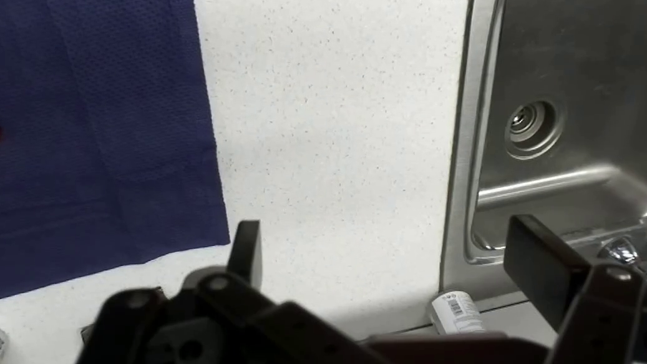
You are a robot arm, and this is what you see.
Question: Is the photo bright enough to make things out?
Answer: Yes, the light is good enough to see things clearly.

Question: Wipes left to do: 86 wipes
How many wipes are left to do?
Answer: 86 wipes

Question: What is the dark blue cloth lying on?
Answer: A white speckled countertop

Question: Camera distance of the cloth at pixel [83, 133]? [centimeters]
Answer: 46.2

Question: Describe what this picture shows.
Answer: A black robot gripper is over a pale speckled counter, with a dark blue cloth on the left and a metal sink on the right.

